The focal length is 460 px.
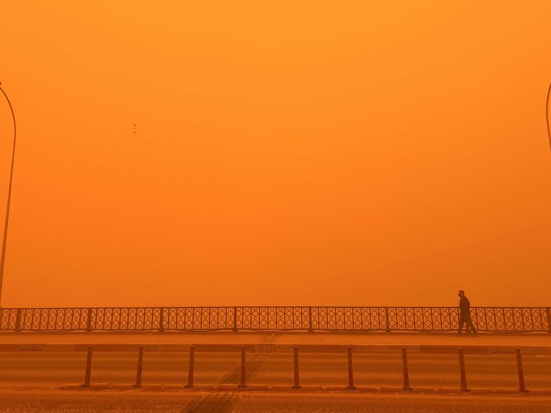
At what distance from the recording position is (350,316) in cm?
2545

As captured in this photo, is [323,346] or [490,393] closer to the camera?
[490,393]

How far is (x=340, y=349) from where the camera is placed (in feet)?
43.3

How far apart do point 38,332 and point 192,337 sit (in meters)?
6.88

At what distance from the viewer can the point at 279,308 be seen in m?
21.6

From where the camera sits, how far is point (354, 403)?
7.79 metres

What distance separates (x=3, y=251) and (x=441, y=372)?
63.2 ft

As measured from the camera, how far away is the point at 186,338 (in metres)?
17.0

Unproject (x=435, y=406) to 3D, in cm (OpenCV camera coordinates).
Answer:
(262, 330, 754)

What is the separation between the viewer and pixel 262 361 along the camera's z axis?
41.5 ft

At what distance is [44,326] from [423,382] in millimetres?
20819

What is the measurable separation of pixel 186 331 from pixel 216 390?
36.4 ft

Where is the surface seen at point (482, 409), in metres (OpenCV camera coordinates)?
(3.31, 3.26, 7.34)

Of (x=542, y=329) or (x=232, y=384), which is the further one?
(x=542, y=329)

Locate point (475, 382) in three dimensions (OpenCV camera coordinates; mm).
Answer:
(4136, 3643, 9461)

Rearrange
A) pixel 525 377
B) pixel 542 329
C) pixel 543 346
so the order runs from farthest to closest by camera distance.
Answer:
1. pixel 542 329
2. pixel 543 346
3. pixel 525 377

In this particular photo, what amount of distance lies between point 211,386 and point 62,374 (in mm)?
3977

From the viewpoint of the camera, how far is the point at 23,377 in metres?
10.4

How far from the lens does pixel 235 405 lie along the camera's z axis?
7640 mm

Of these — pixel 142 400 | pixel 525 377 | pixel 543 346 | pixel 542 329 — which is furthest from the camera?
pixel 542 329

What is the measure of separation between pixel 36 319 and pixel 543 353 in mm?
23186

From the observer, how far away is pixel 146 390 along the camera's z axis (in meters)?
8.74

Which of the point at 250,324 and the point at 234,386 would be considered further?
the point at 250,324
